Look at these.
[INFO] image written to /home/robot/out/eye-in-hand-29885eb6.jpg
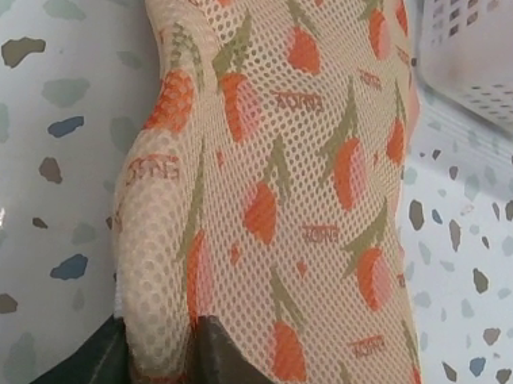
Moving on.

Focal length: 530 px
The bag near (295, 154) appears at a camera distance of 0.211 m.
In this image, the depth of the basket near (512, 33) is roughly 0.286 m.
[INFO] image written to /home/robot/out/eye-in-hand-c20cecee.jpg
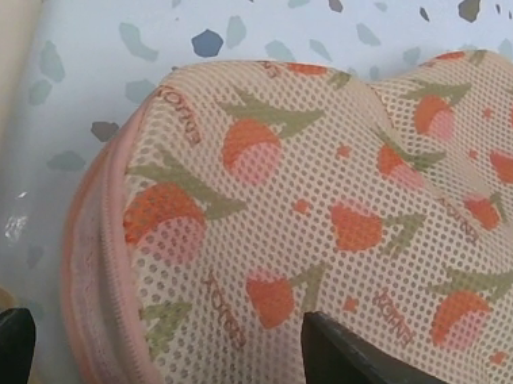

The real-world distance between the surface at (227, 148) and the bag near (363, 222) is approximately 0.056 m.
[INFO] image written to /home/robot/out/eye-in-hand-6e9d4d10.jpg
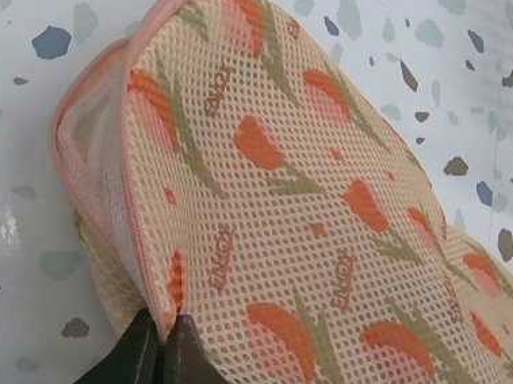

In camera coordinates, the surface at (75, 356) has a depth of 0.184 m.
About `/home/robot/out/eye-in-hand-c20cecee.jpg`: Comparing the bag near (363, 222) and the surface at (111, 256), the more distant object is the bag near (363, 222).
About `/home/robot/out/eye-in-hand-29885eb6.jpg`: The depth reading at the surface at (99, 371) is 0.094 m.
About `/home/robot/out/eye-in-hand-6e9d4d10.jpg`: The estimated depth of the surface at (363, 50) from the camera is 0.286 m.
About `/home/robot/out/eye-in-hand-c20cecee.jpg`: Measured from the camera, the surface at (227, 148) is 0.167 m away.
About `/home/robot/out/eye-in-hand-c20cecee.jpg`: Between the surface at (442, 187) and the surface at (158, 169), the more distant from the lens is the surface at (442, 187).
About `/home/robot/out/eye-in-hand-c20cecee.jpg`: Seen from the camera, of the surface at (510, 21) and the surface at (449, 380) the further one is the surface at (510, 21).
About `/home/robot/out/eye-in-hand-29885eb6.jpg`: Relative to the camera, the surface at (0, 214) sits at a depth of 0.188 m.
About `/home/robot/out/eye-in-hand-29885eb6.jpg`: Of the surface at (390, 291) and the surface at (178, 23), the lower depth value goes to the surface at (178, 23).
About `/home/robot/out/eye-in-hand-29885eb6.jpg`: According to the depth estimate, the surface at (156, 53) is 0.242 m from the camera.
